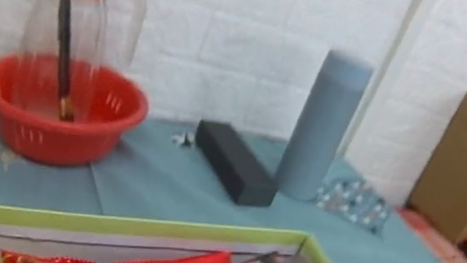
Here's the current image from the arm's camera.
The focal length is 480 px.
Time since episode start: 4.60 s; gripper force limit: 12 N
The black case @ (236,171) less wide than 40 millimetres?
no
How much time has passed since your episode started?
4.60 s
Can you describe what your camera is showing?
A red plastic basket, a long black box, a grey-blue bottle and a patterned cloth are on a blue-green surface by a white wall, with a green-rimmed box in front.
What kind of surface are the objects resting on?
They are resting on a blue-green covered surface next to a white brick-patterned wall.
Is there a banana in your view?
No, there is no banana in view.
